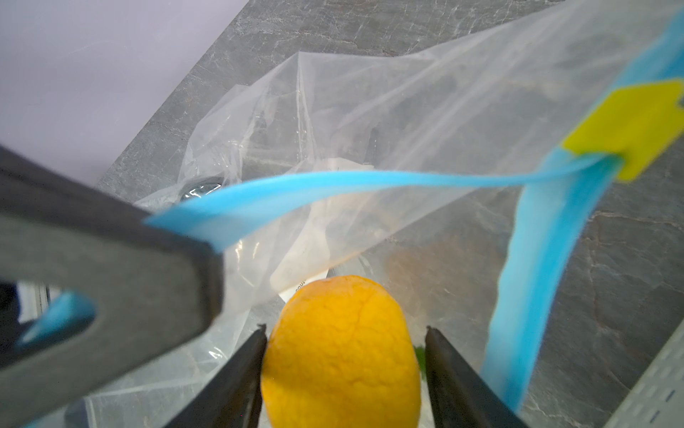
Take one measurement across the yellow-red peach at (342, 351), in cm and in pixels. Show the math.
Real span ~ 5.0 cm
Endpoints: (266, 351), (414, 351)
Span in pixels = 414 - 266 = 148 px
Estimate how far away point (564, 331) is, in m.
0.152
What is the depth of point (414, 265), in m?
0.194
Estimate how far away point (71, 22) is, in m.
0.341
